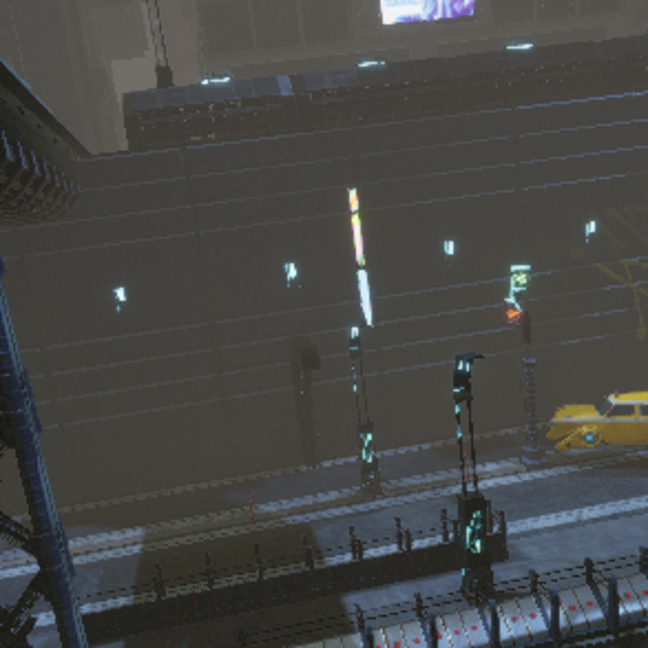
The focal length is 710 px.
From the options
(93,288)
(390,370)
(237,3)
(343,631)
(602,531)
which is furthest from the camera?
(237,3)

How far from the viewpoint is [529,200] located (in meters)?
27.5

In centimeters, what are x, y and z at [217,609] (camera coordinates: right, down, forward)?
(-250, 674, 1579)

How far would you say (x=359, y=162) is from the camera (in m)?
26.3

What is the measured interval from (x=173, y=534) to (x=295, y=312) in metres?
9.21

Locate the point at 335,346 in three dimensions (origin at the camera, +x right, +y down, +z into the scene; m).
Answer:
(0.39, 0.99, 26.60)

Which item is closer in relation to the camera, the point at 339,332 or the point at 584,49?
the point at 339,332

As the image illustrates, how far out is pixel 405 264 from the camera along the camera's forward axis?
2706 centimetres

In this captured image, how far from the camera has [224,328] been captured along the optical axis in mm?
25825

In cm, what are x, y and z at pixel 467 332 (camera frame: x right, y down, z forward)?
(553, 53, 2771)

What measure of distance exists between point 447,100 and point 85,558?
2016 cm

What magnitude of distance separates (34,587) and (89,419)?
43.5ft

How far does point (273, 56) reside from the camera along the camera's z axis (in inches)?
1584

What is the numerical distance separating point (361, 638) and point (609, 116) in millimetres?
22296

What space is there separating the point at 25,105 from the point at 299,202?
1097cm

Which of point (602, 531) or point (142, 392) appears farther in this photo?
point (142, 392)

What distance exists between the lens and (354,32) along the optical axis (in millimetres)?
40914

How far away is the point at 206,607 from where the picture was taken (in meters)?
15.7

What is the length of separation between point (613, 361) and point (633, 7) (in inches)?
1217

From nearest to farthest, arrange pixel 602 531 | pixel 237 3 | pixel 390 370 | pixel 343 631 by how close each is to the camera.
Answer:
pixel 343 631, pixel 602 531, pixel 390 370, pixel 237 3

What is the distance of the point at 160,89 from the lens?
1020 inches

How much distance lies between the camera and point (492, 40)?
42399 mm

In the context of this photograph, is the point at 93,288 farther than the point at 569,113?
No
